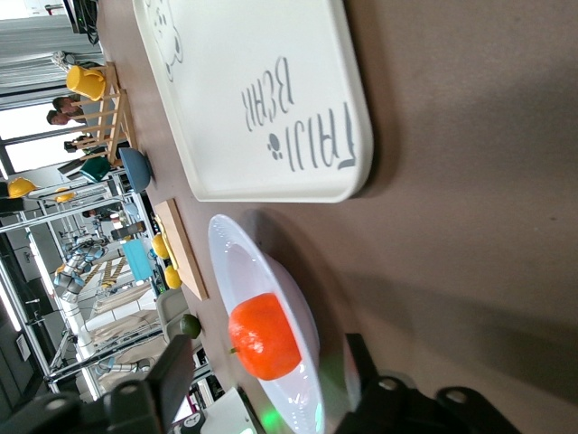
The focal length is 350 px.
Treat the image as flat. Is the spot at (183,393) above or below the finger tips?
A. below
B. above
A
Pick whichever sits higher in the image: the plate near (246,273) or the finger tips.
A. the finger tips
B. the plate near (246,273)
B
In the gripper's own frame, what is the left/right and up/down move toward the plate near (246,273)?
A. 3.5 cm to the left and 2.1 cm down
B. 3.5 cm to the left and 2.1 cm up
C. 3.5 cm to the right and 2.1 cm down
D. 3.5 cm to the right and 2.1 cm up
A
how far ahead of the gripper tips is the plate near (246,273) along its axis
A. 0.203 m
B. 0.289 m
A
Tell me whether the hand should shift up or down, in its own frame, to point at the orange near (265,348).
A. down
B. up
A
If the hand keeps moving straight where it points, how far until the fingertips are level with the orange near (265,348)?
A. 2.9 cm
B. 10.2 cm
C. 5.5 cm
B
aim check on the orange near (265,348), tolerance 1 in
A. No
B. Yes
A
